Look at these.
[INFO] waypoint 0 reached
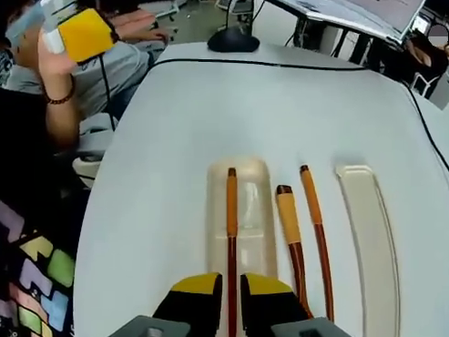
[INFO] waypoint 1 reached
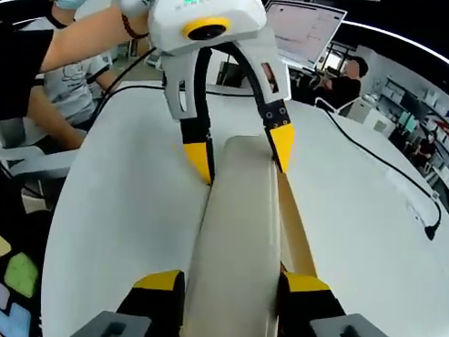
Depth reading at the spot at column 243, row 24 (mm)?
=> 97 millimeters
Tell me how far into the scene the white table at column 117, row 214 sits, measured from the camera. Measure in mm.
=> 141 millimeters
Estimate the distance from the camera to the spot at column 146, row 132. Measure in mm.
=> 242 millimeters
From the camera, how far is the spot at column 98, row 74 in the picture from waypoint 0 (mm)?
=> 469 millimeters
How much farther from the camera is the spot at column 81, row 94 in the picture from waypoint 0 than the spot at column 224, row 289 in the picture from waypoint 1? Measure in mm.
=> 384 millimeters
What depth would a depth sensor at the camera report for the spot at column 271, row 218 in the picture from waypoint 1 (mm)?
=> 131 millimeters
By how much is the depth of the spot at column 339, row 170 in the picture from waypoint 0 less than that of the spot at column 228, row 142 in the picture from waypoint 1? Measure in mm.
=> 42 millimeters
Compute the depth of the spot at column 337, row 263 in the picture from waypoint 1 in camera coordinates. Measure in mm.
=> 145 millimeters
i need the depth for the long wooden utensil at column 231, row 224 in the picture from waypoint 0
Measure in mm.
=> 154 millimeters
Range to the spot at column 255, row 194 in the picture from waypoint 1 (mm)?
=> 151 millimeters
